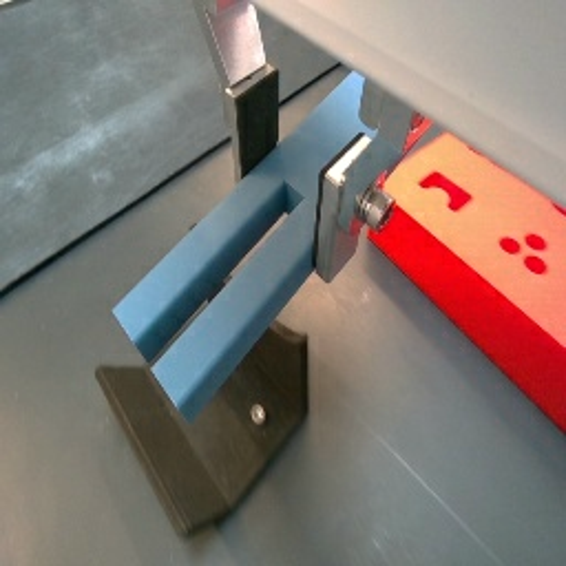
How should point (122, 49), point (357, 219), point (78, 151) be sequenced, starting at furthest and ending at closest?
point (122, 49) > point (78, 151) > point (357, 219)

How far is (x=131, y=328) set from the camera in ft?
0.403

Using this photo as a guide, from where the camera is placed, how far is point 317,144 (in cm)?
15.9

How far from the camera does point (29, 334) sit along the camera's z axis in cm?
32.5

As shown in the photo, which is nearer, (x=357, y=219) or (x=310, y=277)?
(x=357, y=219)

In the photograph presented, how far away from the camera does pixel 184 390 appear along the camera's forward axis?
0.113 meters

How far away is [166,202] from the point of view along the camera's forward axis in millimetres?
415

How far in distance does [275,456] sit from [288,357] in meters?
0.061

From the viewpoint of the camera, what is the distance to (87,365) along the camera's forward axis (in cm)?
30.1

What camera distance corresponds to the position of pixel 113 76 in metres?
0.415

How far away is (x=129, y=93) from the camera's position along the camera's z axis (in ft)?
1.378

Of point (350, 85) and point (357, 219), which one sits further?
point (350, 85)

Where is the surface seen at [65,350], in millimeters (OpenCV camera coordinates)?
(-193, 46, 312)

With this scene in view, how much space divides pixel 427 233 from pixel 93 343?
0.302m

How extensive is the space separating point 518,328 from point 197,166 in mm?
369

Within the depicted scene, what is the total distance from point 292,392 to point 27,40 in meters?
0.411

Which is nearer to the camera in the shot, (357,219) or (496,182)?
(357,219)

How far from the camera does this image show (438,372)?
10.69 inches

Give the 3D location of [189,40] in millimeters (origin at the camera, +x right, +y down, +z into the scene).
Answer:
(-117, -244, 459)

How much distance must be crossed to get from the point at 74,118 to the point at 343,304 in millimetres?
341

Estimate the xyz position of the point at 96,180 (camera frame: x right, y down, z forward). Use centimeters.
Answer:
(-20.8, -8.9, 39.5)

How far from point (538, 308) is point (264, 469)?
208mm

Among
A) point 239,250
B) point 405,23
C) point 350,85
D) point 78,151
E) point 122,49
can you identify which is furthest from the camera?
point 122,49
